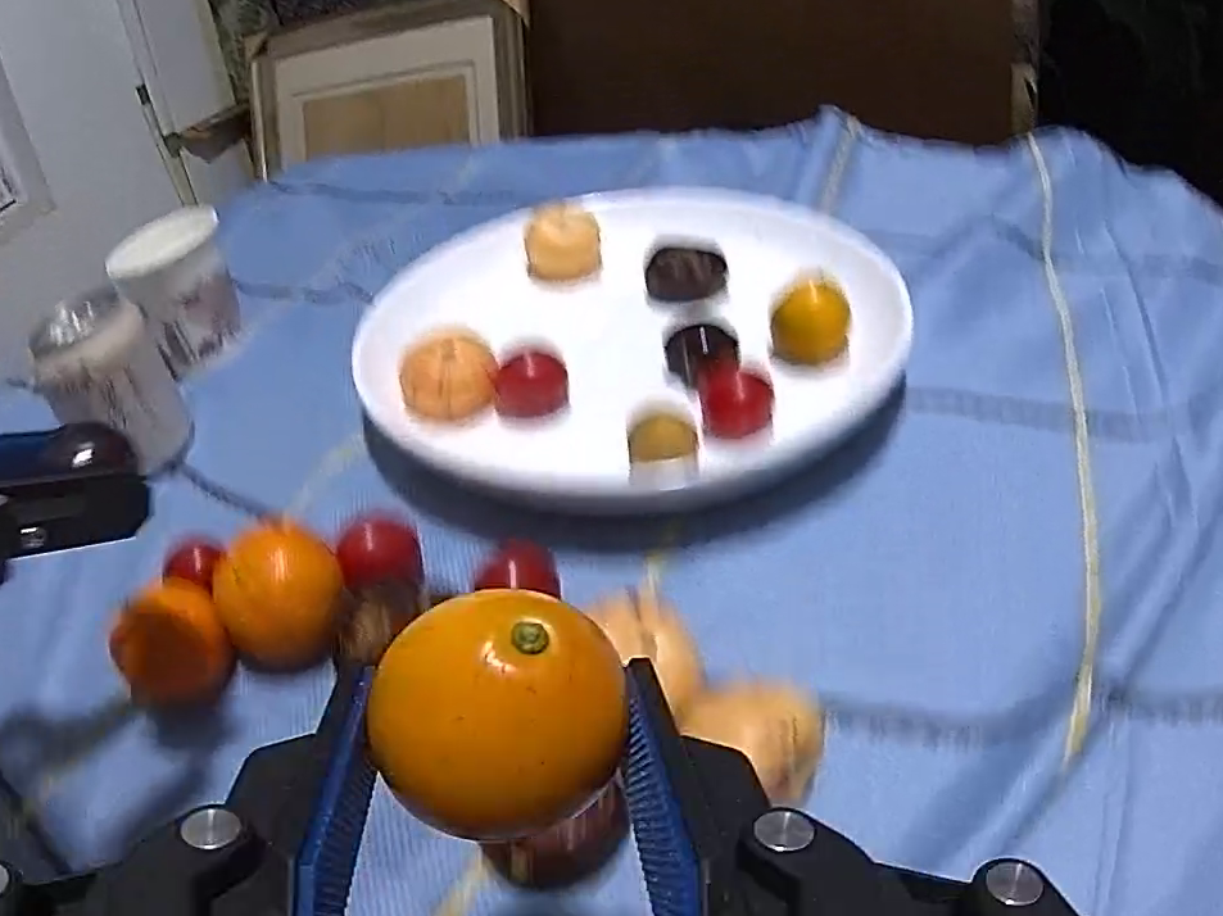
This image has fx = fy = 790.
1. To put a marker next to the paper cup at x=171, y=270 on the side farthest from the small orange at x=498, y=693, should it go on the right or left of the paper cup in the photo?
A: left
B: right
A
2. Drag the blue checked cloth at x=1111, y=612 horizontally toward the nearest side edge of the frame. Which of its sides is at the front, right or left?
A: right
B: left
A
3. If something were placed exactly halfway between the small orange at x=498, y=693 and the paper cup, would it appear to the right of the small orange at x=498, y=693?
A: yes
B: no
B
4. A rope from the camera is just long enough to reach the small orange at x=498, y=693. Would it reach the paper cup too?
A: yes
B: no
B
